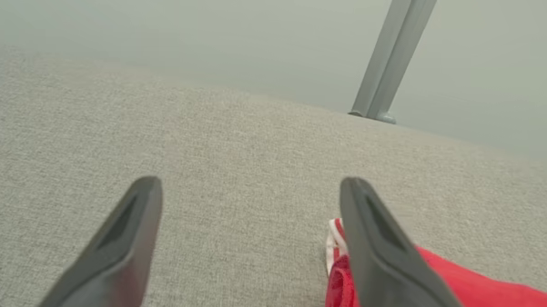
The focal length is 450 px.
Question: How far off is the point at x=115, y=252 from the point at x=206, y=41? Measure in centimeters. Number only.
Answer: 69.3

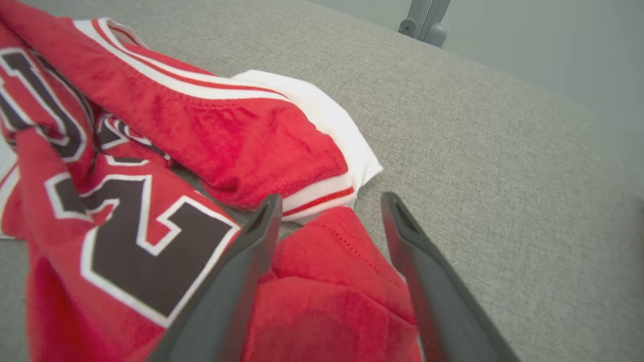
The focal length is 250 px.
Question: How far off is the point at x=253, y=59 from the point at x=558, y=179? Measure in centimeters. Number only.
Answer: 25.3

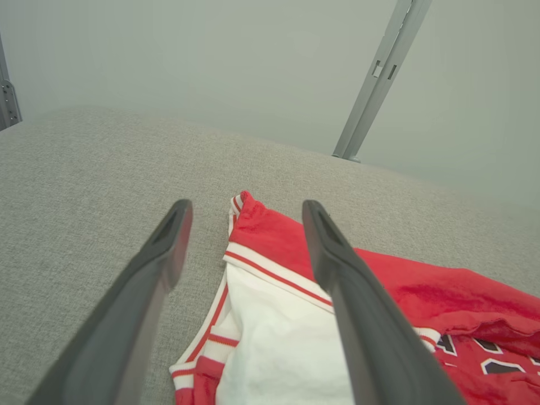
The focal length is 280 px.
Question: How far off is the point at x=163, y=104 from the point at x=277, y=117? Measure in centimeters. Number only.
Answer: 31.0

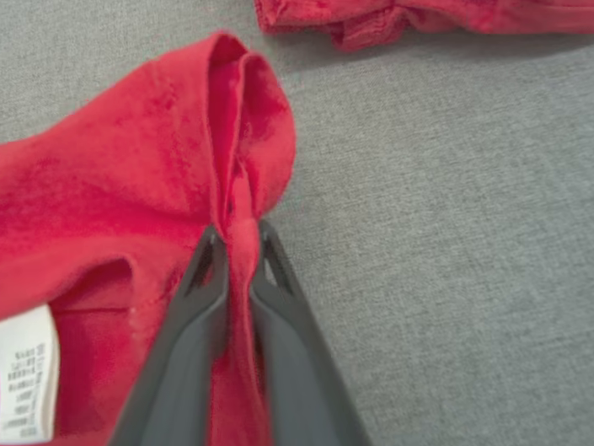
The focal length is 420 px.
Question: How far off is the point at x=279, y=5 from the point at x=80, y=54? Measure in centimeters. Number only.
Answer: 11.2

